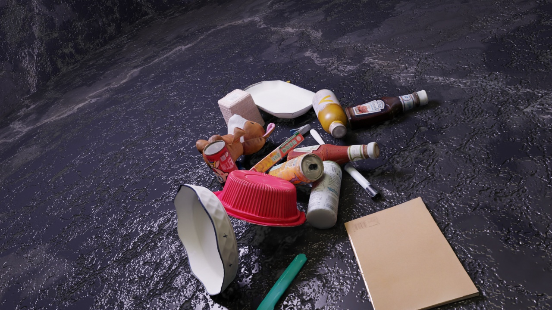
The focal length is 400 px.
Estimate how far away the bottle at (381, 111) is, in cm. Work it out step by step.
Edge pixels: (348, 119), (427, 97)
Real size ≈ 20.5 cm
Size in pixels = √((427 − 348)² + (119 − 97)²) = 82 px
Distance from the camera = focal length × real size / size in pixels = 400 × 20.5 / 82 = 100.0 cm
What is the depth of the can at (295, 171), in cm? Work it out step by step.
Edge pixels: (270, 175), (317, 155)
Real size ≈ 10.7 cm
Size in pixels = √((317 − 270)² + (175 − 155)²) = 51 px
Distance from the camera = focal length × real size / size in pixels = 400 × 10.7 / 51 = 83.9 cm
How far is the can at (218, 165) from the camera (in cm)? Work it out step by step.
Edge pixels: (205, 145), (225, 181)
Real size ≈ 9.5 cm
Size in pixels = √((225 − 205)² + (181 − 145)²) = 41 px
Distance from the camera = focal length × real size / size in pixels = 400 × 9.5 / 41 = 92.7 cm
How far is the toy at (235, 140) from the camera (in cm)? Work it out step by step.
Edge pixels: (195, 146), (274, 124)
Real size ≈ 21.2 cm
Size in pixels = √((274 − 195)² + (146 − 124)²) = 82 px
Distance from the camera = focal length × real size / size in pixels = 400 × 21.2 / 82 = 103.4 cm
